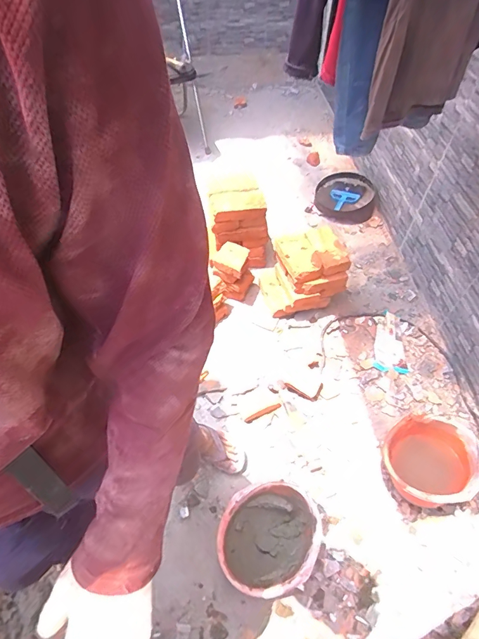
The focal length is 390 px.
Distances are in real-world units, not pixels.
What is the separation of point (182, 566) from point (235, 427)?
39.9cm

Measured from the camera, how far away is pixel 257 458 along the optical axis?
3.891ft

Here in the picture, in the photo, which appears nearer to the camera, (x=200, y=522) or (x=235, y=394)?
(x=200, y=522)

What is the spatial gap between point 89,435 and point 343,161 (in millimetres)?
2088

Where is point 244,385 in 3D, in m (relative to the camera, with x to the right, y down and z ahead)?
(0.018, 0.222, 1.315)

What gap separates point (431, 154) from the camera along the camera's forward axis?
4.605 ft

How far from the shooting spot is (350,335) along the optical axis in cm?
142.5

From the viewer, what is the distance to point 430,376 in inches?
52.00

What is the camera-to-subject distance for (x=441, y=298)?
139.4 cm

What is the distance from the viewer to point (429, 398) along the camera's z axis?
126.5cm

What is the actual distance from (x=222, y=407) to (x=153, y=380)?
97.0 cm

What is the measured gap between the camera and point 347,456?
3.810ft

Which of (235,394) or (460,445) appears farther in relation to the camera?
(235,394)

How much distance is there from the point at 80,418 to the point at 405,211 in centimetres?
157.2

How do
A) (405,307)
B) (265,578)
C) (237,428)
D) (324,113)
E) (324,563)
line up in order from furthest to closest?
(324,113) > (405,307) > (237,428) > (324,563) > (265,578)

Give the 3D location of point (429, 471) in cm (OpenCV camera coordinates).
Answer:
(48.7, 39.0, 99.5)

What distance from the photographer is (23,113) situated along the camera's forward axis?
0.459 feet

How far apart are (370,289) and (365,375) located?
427 millimetres

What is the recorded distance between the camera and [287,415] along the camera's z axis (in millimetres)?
1239

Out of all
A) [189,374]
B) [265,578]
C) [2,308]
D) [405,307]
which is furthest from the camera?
[405,307]

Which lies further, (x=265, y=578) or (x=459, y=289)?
(x=459, y=289)

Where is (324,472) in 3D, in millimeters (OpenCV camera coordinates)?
(250, 449, 1138)

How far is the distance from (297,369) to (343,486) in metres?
0.395
